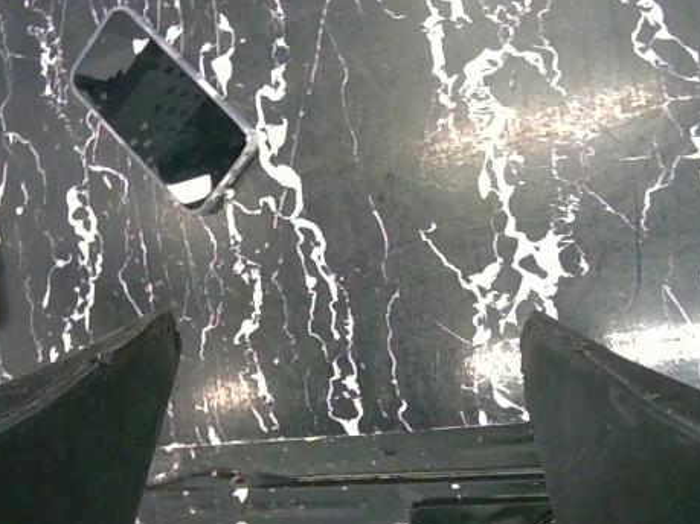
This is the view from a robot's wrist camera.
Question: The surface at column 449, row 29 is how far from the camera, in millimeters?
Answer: Its depth is about 346 millimeters.

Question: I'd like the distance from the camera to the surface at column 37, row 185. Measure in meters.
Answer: I'd say 0.46 meters.

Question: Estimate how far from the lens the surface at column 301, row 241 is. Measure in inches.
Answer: Close to 15 inches.

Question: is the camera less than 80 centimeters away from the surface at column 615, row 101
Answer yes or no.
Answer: Yes

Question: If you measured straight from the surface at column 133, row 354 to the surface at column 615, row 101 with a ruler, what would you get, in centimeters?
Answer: Looks like 29 centimeters.

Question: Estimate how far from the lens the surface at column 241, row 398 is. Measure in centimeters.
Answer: It's 41 centimeters away.

